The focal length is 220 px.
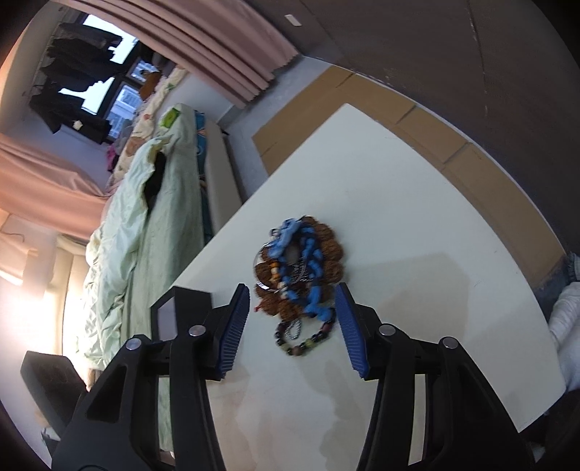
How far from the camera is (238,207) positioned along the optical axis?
889 mm

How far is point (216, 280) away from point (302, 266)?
0.557ft

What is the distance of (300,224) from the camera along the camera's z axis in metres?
0.187

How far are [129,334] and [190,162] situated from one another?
0.701 metres

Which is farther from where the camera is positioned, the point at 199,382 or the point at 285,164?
the point at 285,164

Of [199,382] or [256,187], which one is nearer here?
[199,382]

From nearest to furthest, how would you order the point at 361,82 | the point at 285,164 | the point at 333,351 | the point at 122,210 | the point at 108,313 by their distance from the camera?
1. the point at 333,351
2. the point at 285,164
3. the point at 108,313
4. the point at 361,82
5. the point at 122,210

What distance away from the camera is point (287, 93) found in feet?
4.031

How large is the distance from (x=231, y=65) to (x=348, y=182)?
1476 millimetres

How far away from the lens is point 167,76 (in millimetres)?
1213

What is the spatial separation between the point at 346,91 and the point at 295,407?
1.154 meters

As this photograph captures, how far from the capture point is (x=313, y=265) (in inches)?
6.92

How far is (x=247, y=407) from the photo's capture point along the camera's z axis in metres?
0.198

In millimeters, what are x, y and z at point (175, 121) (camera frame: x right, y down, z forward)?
(-654, -633, 1039)

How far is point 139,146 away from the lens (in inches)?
55.41

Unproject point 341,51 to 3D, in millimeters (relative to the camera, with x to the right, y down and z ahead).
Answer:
(246, -874, 794)

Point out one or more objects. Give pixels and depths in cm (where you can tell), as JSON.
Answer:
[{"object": "bracelet", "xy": [302, 334]}, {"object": "box", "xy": [181, 308], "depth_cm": 24.7}]

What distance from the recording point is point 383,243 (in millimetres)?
169
